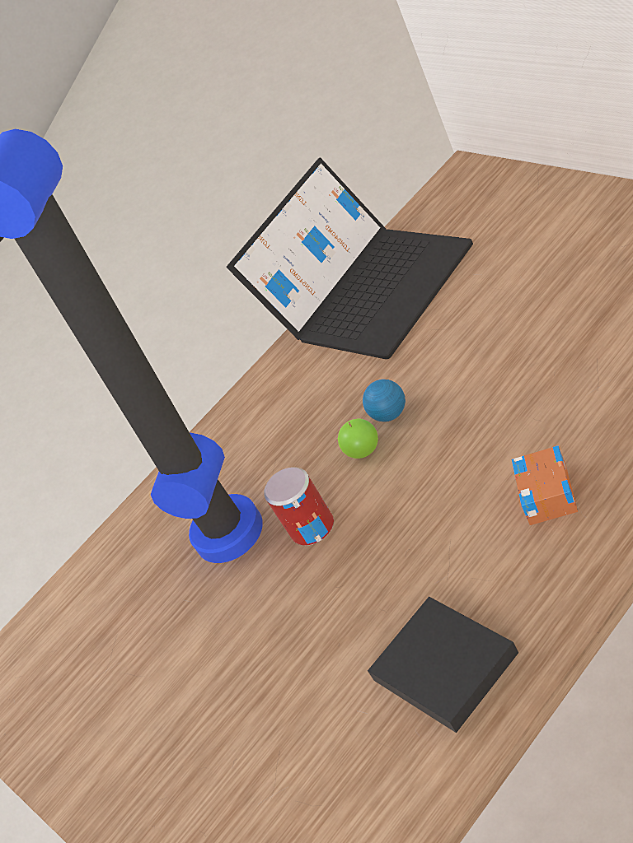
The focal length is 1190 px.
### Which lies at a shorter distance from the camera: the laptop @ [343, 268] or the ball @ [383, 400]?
The ball

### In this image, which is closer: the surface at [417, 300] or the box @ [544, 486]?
The box @ [544, 486]

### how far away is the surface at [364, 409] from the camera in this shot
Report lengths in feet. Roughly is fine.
About 6 ft

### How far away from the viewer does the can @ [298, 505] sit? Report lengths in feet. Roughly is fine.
About 6 ft

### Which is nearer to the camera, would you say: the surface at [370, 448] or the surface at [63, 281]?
The surface at [63, 281]

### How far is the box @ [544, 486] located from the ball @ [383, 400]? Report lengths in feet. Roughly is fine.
About 1 ft

